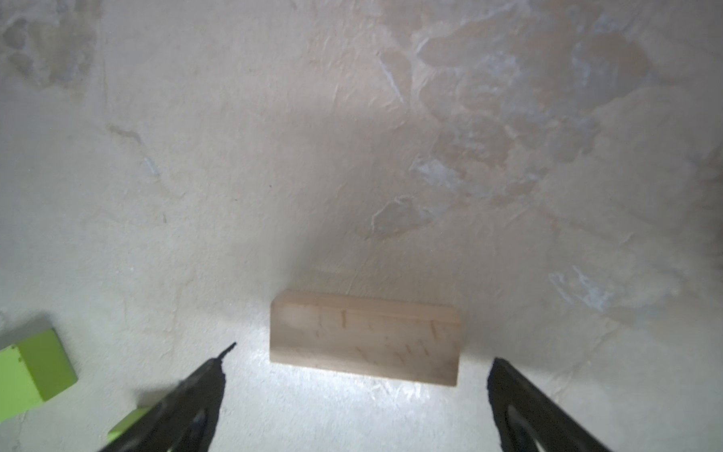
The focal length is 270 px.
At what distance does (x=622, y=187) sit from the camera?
0.10 m

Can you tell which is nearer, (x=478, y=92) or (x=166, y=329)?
(x=478, y=92)

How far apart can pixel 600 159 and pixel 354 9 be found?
0.362 feet

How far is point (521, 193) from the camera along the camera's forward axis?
109 mm

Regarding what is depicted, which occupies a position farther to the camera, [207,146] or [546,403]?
[207,146]

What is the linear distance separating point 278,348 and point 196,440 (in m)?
0.04

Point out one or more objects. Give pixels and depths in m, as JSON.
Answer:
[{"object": "tan plank", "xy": [365, 343], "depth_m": 0.107}]

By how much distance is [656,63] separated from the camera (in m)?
0.10

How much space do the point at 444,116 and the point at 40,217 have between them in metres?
0.20

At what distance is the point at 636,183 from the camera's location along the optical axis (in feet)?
0.34

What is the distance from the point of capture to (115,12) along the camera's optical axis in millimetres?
119

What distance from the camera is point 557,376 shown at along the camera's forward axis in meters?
0.11

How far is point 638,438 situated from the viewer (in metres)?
0.11

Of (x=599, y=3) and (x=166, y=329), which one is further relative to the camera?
(x=166, y=329)

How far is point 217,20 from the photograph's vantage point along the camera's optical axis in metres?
0.12

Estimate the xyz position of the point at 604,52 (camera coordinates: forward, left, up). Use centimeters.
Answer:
(10.2, -9.0, 6.0)

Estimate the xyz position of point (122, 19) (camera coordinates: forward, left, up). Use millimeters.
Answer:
(119, 108, 87)

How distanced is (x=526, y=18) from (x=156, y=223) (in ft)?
0.58
